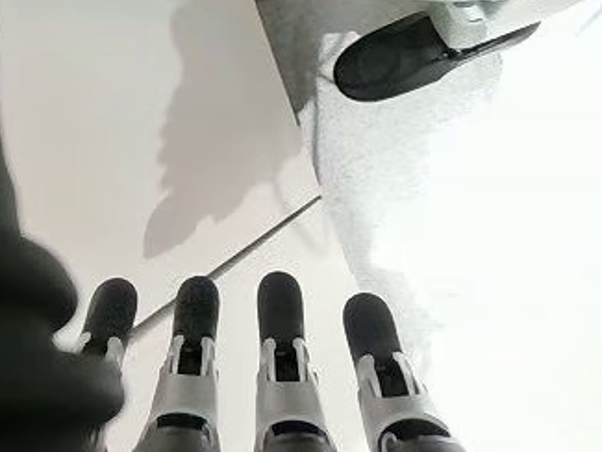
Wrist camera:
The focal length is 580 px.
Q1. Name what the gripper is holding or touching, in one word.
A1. Nothing

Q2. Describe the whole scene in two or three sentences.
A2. A robotic hand with black-tipped, pale grey fingers reaches over a pale surface, with four fingertips along the bottom and another dark-tipped digit at the upper right. A thin dark line runs diagonally across the surface and a soft grey shadow falls on the left. The right side is very bright and washed out, and a blurry dark shape fills the lower left edge.

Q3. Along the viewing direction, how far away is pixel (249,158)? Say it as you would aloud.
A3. Thirty-seven centimetres

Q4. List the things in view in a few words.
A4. Robotic fingers, pale surface, thin dark line, shadow, blurry dark shape

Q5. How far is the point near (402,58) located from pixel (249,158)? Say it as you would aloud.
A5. Twenty-four centimetres

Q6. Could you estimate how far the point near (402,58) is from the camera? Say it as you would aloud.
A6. Fifty-four centimetres

